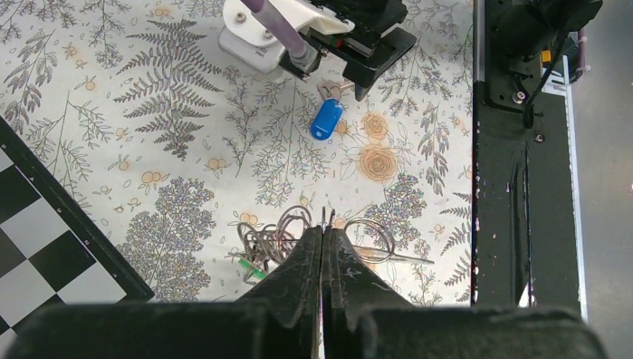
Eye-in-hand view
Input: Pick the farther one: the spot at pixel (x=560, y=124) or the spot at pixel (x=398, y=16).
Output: spot at pixel (x=560, y=124)
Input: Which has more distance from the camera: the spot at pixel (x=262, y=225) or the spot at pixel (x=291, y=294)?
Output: spot at pixel (x=262, y=225)
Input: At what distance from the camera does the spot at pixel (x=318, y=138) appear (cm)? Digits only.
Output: 40.0
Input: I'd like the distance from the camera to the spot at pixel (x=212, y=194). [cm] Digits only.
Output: 36.8
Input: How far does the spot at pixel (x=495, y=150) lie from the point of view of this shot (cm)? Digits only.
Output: 43.1
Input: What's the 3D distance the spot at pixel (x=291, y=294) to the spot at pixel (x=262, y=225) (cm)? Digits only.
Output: 29.0
